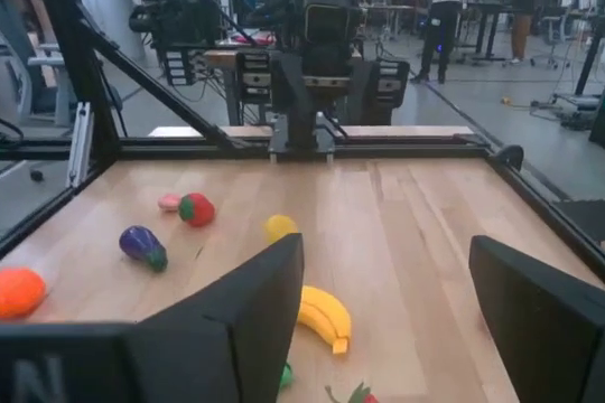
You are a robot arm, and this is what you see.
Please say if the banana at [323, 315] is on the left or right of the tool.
Left.
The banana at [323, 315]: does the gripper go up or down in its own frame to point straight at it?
Down.
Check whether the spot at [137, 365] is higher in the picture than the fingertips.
No.
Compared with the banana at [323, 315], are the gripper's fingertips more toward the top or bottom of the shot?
Top.
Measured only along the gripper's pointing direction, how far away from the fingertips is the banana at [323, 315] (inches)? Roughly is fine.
7 in.
